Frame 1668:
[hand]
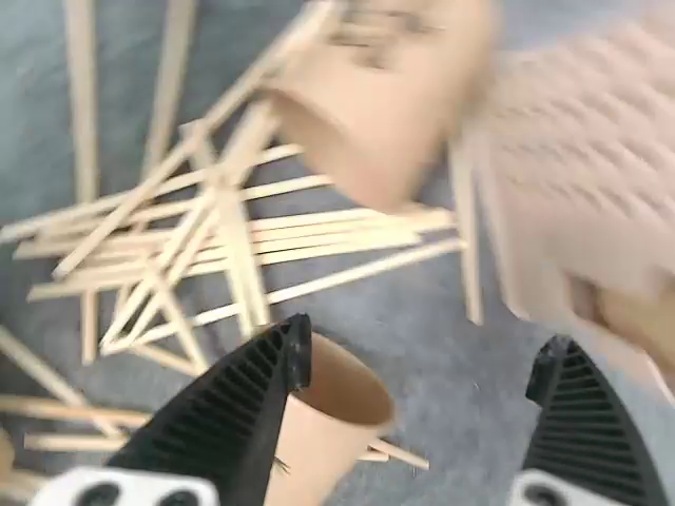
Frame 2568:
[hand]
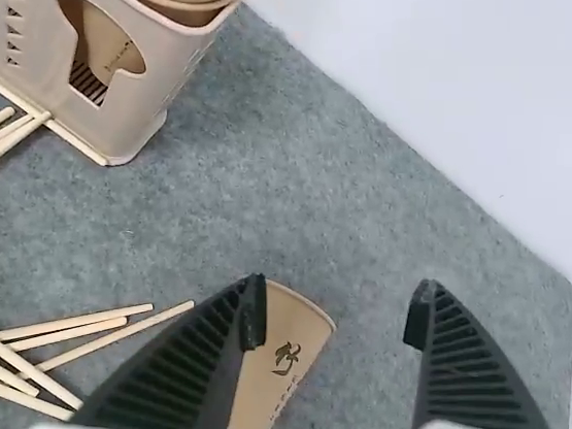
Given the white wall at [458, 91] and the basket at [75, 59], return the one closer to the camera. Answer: the basket
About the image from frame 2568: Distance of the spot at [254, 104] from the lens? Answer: around 16.0 in
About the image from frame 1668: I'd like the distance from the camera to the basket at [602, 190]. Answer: around 6.8 in
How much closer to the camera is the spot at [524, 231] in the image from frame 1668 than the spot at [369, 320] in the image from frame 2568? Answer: 6.5 in
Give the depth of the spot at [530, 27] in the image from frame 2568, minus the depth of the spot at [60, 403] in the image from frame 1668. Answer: 4.7 in
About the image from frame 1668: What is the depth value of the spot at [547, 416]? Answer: around 3.7 in
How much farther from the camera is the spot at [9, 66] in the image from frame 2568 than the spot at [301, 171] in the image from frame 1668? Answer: 1.6 in
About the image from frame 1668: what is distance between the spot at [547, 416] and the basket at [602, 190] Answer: around 4.3 in
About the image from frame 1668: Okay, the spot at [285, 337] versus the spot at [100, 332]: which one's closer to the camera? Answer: the spot at [285, 337]
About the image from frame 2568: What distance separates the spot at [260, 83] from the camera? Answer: around 16.4 in
